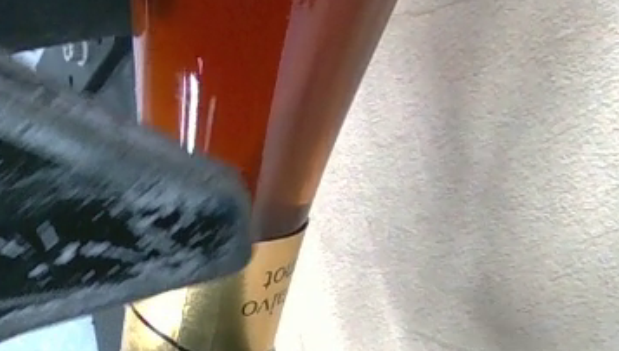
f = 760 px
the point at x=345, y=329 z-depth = 20 centimeters
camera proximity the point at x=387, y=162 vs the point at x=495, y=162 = The point at x=495, y=162
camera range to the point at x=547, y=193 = 15 centimeters
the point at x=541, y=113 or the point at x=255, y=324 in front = The point at x=255, y=324
